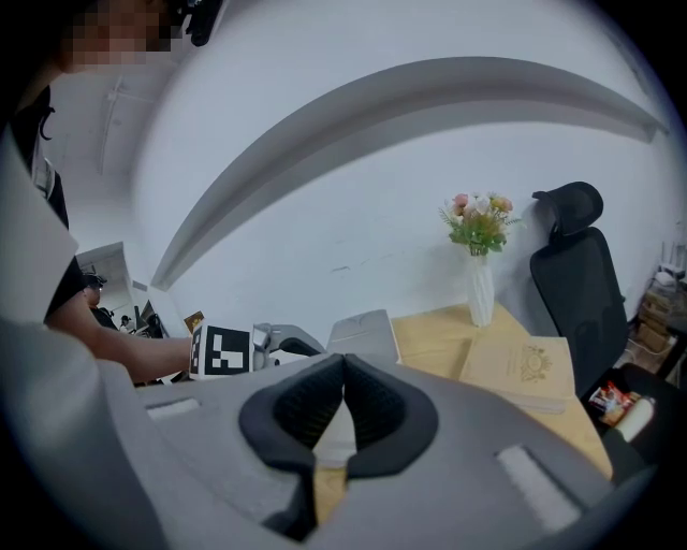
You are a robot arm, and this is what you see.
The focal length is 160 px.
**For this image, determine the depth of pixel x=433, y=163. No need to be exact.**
42 cm or so.

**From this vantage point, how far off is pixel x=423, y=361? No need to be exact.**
Maybe 37 cm.

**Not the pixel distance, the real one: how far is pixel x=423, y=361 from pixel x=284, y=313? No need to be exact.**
Somewhere around 65 cm.

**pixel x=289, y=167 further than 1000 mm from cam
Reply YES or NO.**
NO

